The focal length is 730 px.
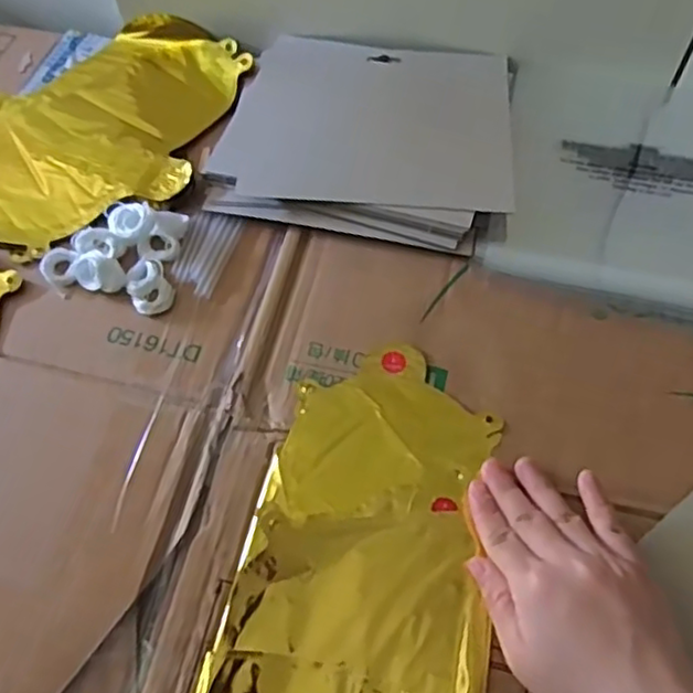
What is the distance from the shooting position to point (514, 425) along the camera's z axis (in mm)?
439

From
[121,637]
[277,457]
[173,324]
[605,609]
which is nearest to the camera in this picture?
[605,609]

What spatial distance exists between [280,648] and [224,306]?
0.219 m

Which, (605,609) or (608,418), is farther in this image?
(608,418)

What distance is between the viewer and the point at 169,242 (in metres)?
0.505

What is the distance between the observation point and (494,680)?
0.371 metres

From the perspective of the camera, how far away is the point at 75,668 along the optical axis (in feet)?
1.211

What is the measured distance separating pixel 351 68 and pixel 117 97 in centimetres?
19.4

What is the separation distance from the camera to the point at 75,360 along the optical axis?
1.507 ft

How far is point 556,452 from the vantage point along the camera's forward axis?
42.7 centimetres

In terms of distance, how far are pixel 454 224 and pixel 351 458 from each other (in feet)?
0.602

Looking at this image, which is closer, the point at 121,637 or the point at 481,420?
the point at 121,637

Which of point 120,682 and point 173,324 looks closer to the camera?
point 120,682

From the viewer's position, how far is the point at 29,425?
43.2 cm

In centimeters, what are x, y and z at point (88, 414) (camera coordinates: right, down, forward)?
(-16.0, 4.2, 43.5)

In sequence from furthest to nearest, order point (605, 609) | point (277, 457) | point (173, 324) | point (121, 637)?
1. point (173, 324)
2. point (277, 457)
3. point (121, 637)
4. point (605, 609)

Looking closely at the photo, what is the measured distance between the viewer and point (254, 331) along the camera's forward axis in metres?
0.473

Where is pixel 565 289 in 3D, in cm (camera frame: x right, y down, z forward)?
(14.3, -3.7, 49.4)

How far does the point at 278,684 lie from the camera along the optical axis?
0.364 m

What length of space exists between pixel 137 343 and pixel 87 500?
0.109m

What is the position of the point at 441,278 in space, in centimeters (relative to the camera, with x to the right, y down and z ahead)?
(6.2, -4.5, 49.8)

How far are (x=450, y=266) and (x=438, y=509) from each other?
0.175 m

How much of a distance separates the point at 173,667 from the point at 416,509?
6.09 inches
